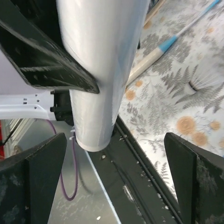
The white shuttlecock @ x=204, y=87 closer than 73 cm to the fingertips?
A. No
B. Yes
B. Yes
